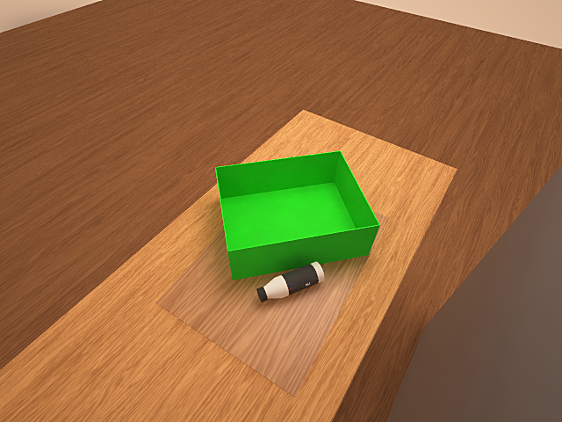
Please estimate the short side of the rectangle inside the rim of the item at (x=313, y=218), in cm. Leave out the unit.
25.2
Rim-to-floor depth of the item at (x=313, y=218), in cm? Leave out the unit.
11.2
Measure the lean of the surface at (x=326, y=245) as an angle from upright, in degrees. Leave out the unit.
0
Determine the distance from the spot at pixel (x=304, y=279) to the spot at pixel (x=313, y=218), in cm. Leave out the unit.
20.8
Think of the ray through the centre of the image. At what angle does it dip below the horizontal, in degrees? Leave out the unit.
49
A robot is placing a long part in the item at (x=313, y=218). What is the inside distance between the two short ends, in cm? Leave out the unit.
32.3
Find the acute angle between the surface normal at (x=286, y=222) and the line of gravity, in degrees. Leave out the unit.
0
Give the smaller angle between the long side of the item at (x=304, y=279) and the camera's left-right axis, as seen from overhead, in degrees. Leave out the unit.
25
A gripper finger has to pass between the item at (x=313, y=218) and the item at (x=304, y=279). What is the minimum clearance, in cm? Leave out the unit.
0.8
